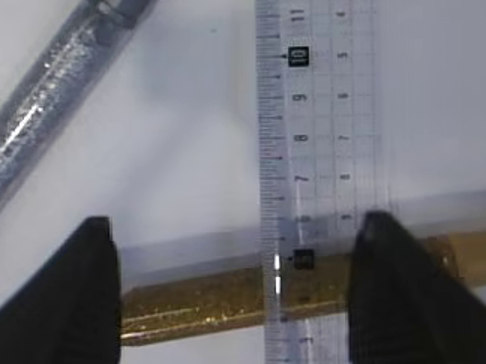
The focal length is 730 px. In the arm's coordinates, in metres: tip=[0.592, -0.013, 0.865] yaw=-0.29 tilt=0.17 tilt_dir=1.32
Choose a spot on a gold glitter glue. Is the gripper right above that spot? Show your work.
Gold glitter glue: at (206, 306)
Where the gripper would land: (228, 111)
Offset right in the picture ≈ -0.006 m
Offset up in the picture ≈ -0.047 m
Picture right, in the arm's axes = (cos(yaw), sin(yaw)) = (cos(-0.29), sin(-0.29)) = (0.958, -0.286)
Picture up, in the arm's axes = (-sin(yaw), cos(yaw)) = (0.286, 0.958)
Move = offset right × picture right + offset up × picture up = -0.006 × (0.958, -0.286) + (-0.047) × (0.286, 0.958) = (-0.019, -0.043) m
Goal = tip + move = (0.592, -0.013) + (-0.019, -0.043) = (0.573, -0.056) m
Length of the move = √((-0.019)² + (-0.043)²) = 0.047 m
Lined up (within 0.02 m)? 0.047 ≥ 0.02, so no
